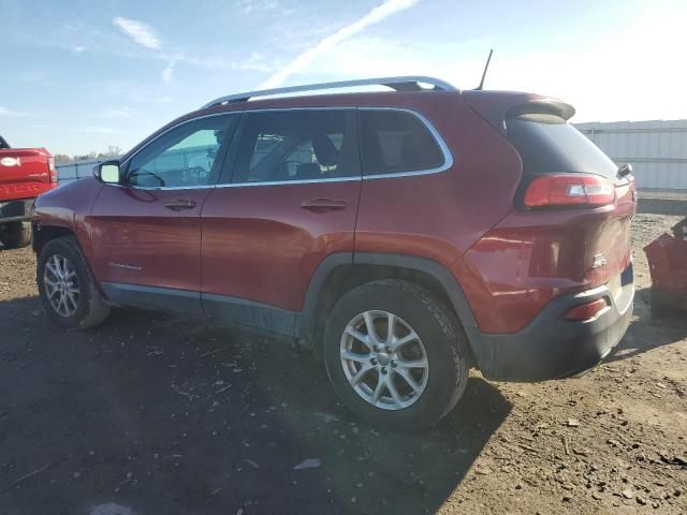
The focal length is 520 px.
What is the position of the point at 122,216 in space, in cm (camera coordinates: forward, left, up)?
(415, 175, 33)

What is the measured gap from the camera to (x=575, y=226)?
245cm

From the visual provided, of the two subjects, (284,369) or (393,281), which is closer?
(393,281)

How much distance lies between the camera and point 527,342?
253 centimetres

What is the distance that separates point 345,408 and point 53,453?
1.66 m

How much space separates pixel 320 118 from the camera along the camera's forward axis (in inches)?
130

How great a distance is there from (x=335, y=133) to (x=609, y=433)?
7.70 ft

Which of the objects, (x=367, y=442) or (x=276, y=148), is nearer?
(x=367, y=442)

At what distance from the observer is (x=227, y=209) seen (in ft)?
11.4

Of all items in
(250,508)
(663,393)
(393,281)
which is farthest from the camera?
(663,393)

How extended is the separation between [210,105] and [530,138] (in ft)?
7.81

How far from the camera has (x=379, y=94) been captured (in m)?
3.05

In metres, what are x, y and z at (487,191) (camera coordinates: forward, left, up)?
(2.55, -0.71, 0.32)

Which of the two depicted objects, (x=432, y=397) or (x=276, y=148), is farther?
(x=276, y=148)

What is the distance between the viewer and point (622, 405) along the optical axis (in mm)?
3258

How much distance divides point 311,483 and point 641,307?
415 cm

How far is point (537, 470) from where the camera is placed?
2619 mm

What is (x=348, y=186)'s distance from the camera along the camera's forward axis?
298 centimetres

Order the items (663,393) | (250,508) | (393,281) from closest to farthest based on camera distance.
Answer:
(250,508), (393,281), (663,393)

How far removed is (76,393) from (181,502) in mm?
1542

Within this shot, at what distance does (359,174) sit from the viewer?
2984mm

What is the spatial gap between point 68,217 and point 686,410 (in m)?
4.87

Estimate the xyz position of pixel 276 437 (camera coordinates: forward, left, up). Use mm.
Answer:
(2967, 381, -1020)
